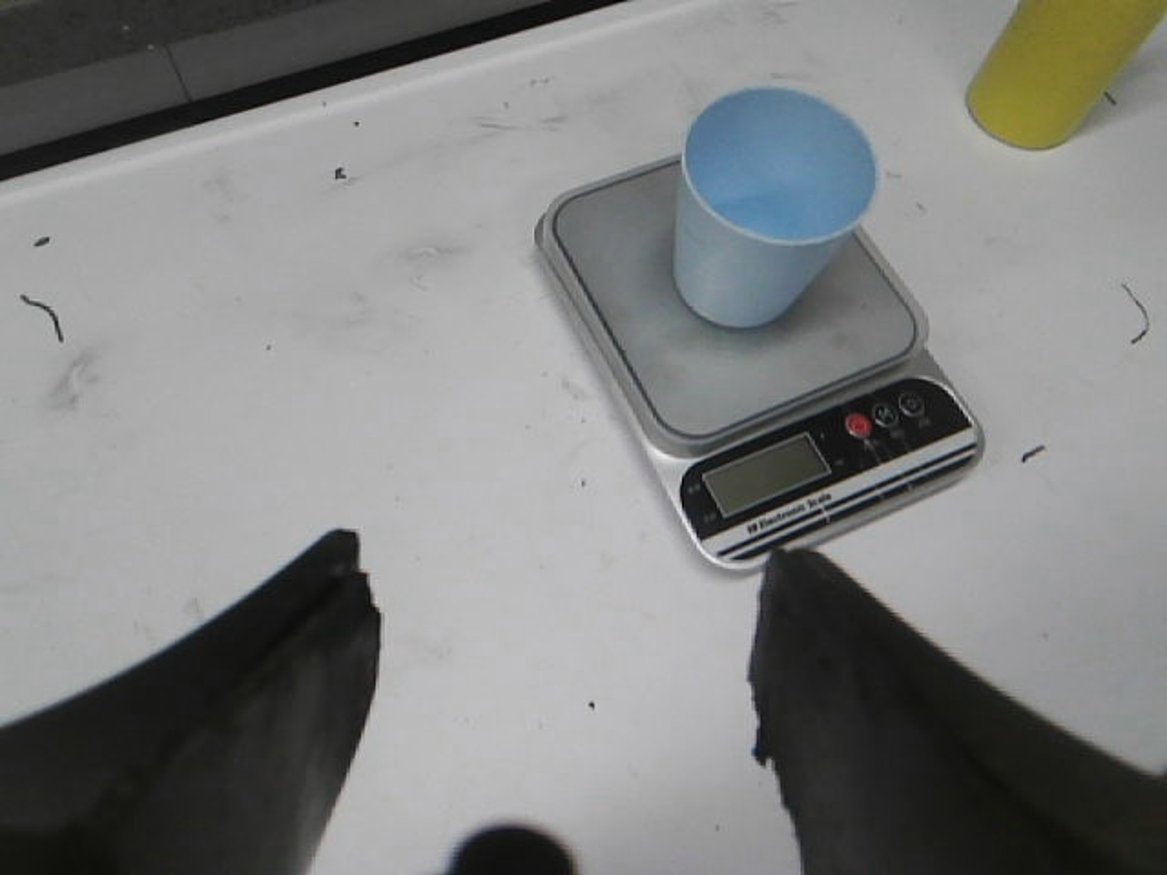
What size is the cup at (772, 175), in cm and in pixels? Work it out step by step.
Actual size ≈ 9.8 cm
Edge pixels: (682, 297), (827, 103)
Size in the image = √((827 − 682)² + (297 − 103)²) = 242 px
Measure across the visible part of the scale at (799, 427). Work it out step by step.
Actual size ≈ 14.5 cm
Edge pixels: (626, 409), (889, 267)
Size in the image = √((889 − 626)² + (409 − 267)²) = 299 px
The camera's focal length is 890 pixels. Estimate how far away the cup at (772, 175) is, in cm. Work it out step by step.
Distance from the camera = focal length × actual size ÷ size in the image = 890 × 9.8 ÷ 242 = 36.0 cm
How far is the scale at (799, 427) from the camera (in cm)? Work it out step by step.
Distance from the camera = focal length × actual size ÷ size in the image = 890 × 14.5 ÷ 299 = 43.2 cm
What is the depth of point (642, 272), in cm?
41.2
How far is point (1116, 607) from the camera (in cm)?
39.5
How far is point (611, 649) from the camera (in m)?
0.371
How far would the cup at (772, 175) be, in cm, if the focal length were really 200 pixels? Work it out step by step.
Distance from the camera = focal length × actual size ÷ size in the image = 200 × 9.8 ÷ 242 = 8.1 cm
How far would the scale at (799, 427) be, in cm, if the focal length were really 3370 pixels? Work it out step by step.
Distance from the camera = focal length × actual size ÷ size in the image = 3370 × 14.5 ÷ 299 = 163.4 cm
